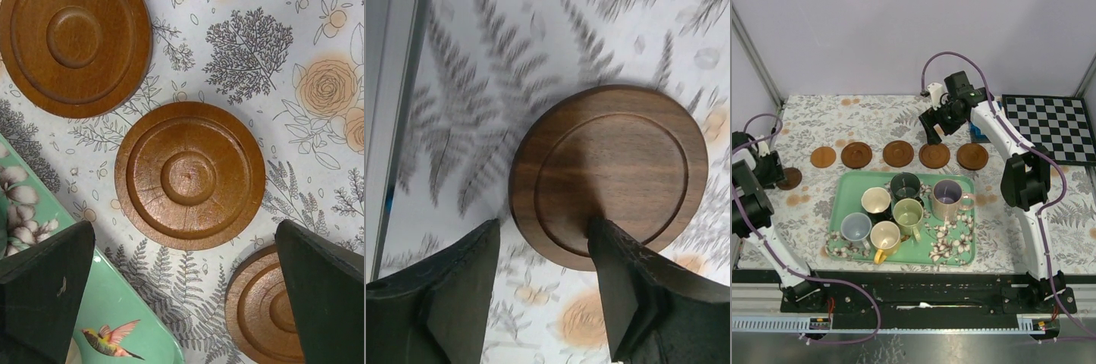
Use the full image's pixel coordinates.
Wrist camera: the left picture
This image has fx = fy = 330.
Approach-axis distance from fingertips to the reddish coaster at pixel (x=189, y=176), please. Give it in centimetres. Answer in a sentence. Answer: The forward offset of the reddish coaster at pixel (x=189, y=176) from the gripper's fingertips along the tool axis is 7.8 centimetres.
